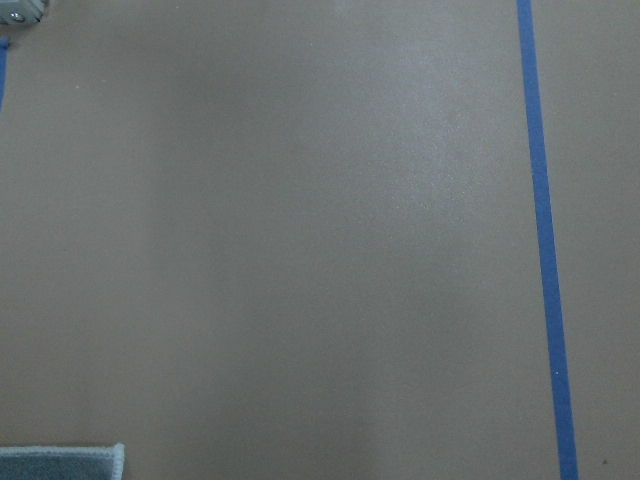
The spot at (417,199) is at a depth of 31.1 centimeters.
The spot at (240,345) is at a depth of 29.9 centimeters.
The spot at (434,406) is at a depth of 28.1 centimeters.
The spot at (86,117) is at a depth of 34.7 centimeters.
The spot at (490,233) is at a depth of 30.2 centimeters.
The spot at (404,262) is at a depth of 30.3 centimeters.
